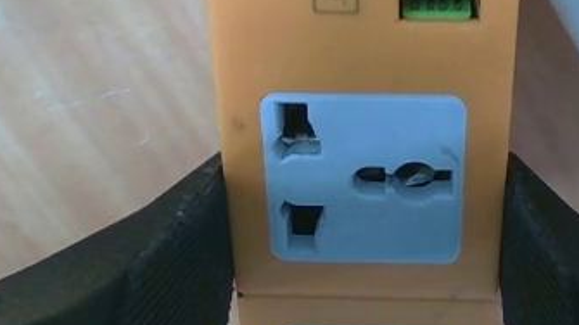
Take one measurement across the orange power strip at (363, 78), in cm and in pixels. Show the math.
True size ≈ 4.8 cm
Endpoints: (215, 78), (514, 78)
Apparent size = 514 − 215 = 299 px
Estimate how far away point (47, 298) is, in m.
0.075
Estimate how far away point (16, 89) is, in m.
0.174
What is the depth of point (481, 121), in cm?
12.0
